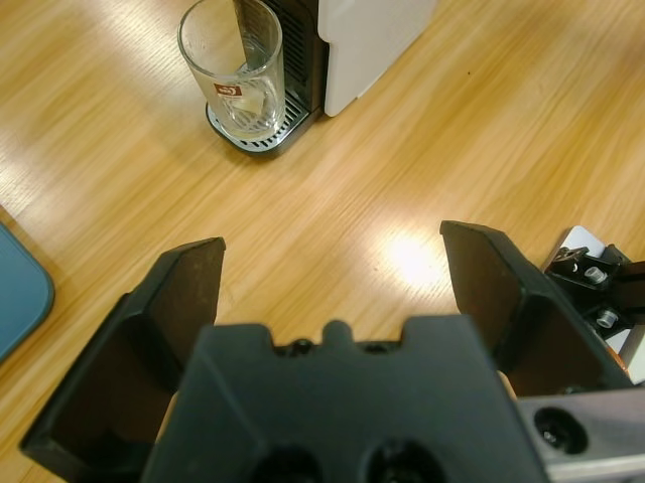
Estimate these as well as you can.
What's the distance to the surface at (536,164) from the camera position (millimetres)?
The camera sees the surface at (536,164) at a depth of 338 millimetres.
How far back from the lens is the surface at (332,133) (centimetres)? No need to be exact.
From where the picture was taken, the surface at (332,133) is about 32 centimetres away.
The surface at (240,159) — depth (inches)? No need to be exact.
From the viewpoint of this photo, the surface at (240,159) is 12 inches away.
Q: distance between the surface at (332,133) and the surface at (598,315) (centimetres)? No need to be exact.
The 3D distance between the surface at (332,133) and the surface at (598,315) comes to 31 centimetres.
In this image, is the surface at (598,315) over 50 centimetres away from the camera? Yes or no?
no
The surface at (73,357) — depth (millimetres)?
The distance from the camera to the surface at (73,357) is 259 millimetres.
